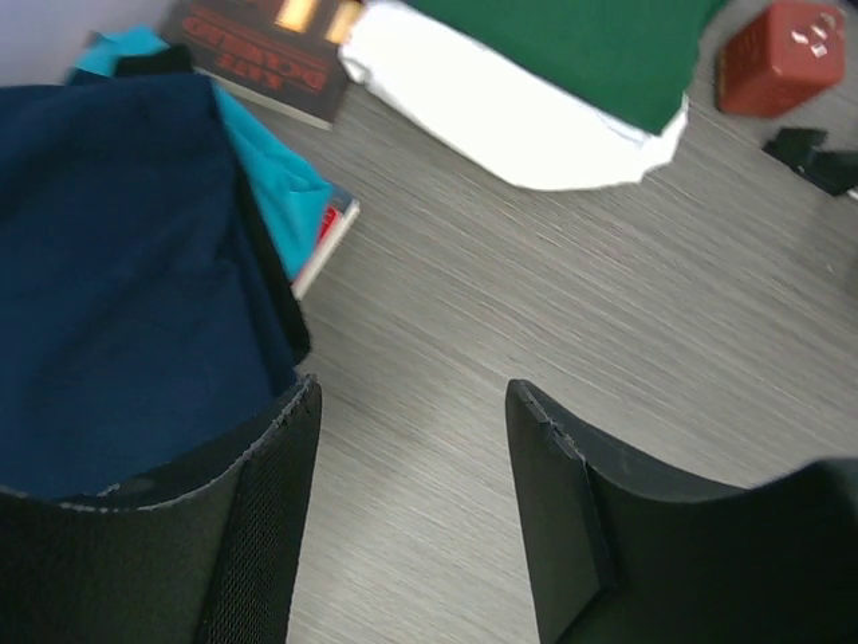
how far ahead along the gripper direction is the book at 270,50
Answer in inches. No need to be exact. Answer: 12 in.
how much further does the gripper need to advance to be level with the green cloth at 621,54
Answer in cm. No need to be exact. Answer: 27 cm.
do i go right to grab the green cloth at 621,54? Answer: Yes.
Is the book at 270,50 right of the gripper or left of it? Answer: Left.
